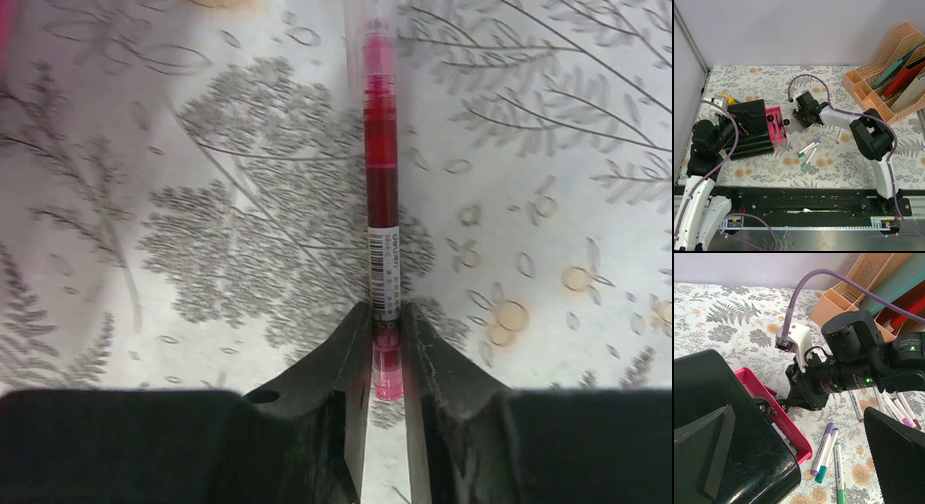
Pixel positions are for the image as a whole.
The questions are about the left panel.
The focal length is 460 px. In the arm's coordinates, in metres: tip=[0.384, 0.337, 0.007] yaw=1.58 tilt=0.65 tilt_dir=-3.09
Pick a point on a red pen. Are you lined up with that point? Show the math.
Red pen: at (380, 189)
Where the gripper would land, going straight down: (386, 313)
Error right in the picture: about -0.001 m
Error up in the picture: about 0.040 m
Picture right, in the arm's axes = (cos(yaw), sin(yaw)) = (cos(1.58), sin(1.58)) = (-0.009, 1.000)
Picture up, in the arm's axes = (-sin(yaw), cos(yaw)) = (-1.000, -0.009)
Move = error right * picture right + error up * picture up = -0.001 * (-0.009, 1.000) + 0.040 * (-1.000, -0.009) = (-0.040, -0.001) m
Target = tip + move = (0.384, 0.337) + (-0.040, -0.001) = (0.344, 0.336) m
Distance to move = sqrt((-0.040)^2 + (-0.001)^2) = 0.040 m
Lined up (within 0.02 m)? 0.040 >= 0.02, so no
